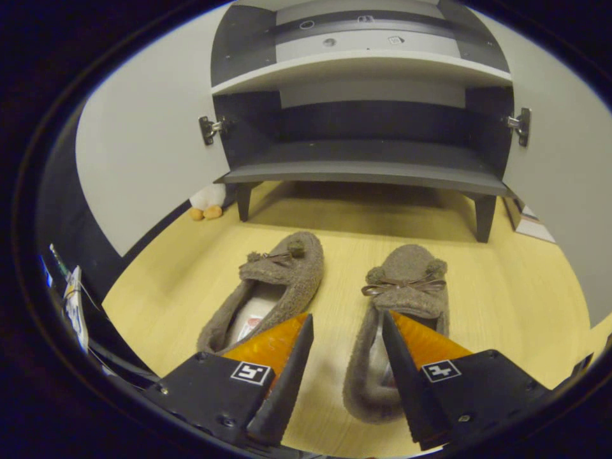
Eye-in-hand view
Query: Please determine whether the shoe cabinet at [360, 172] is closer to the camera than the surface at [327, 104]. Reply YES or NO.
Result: YES.
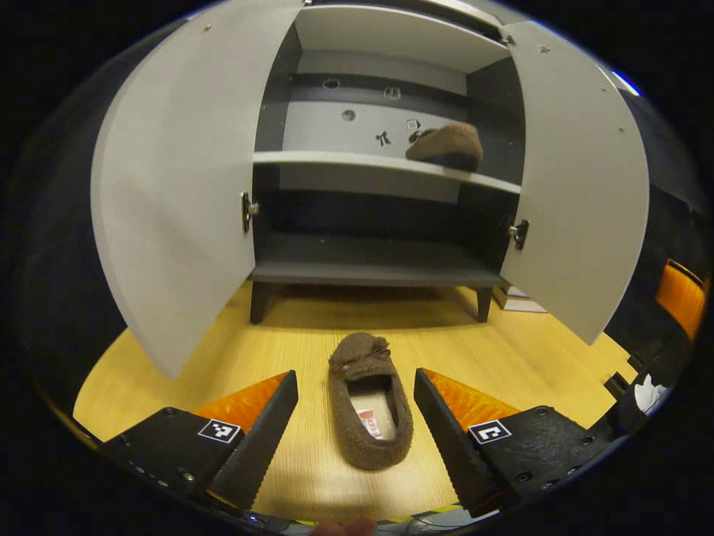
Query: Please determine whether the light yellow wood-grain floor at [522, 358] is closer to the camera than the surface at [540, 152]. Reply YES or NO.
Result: NO.
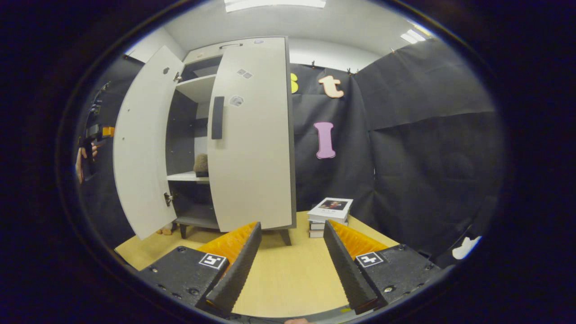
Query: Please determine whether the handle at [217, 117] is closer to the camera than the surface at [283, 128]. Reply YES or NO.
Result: YES.
